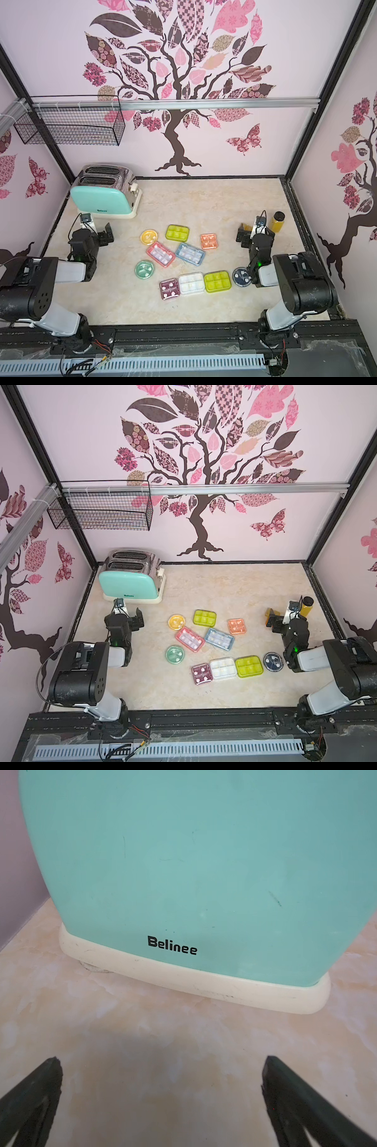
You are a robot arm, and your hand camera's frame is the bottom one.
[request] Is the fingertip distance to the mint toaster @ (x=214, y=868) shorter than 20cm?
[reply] yes
